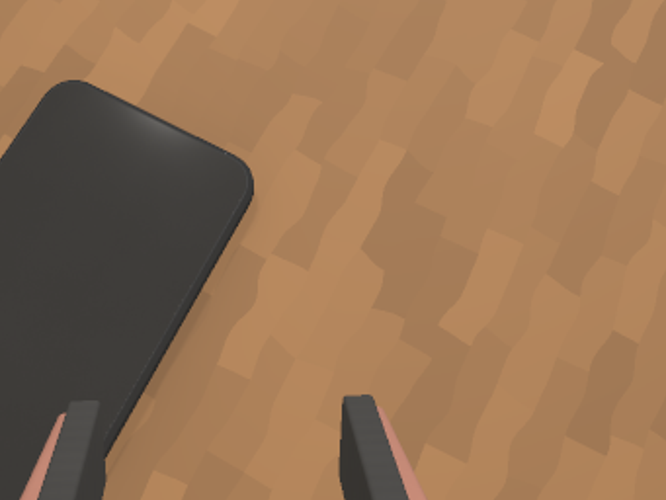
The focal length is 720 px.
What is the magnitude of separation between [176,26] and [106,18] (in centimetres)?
2.3

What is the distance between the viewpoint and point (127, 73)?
0.22 metres

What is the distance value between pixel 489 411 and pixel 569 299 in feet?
0.13

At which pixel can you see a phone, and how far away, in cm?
(14, 333), 19.0 cm

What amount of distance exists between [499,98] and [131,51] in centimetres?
11.7

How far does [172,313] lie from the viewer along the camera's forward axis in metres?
0.20

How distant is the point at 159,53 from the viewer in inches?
8.84

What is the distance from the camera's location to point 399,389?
20.4 cm

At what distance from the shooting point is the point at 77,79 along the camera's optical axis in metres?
0.22

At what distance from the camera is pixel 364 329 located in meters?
0.21

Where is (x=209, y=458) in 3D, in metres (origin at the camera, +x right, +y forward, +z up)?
(-0.033, 0.195, -0.056)

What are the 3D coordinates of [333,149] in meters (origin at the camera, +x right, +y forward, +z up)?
(0.000, 0.221, 0.031)

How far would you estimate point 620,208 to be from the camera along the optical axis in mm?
224

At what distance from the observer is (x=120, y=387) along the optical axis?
0.19 metres
